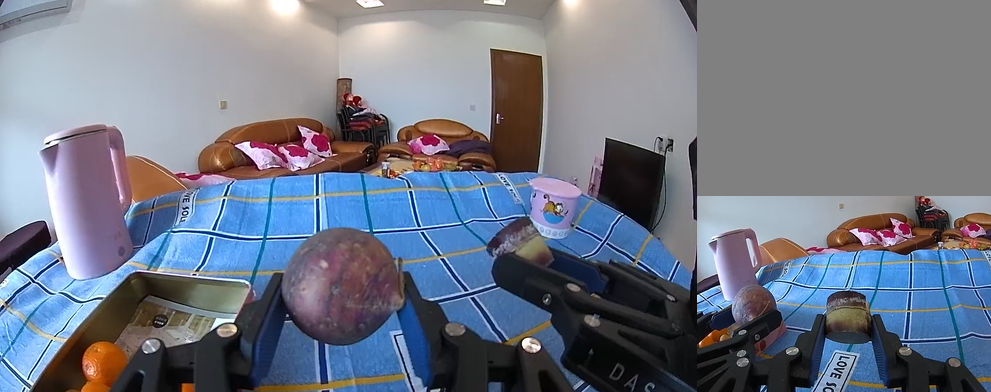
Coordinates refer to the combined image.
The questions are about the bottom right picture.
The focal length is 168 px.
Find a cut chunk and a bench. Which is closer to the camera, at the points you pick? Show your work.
Cut chunk: at (847, 318), depth ~ 10.3 cm
Bench: at (940, 306), depth ~ 27.1 cm
Comparison: 10.3 < 27.1
Closer to the camera: cut chunk
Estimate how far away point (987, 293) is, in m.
0.27
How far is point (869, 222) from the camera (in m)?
2.84
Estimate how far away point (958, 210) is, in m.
3.15
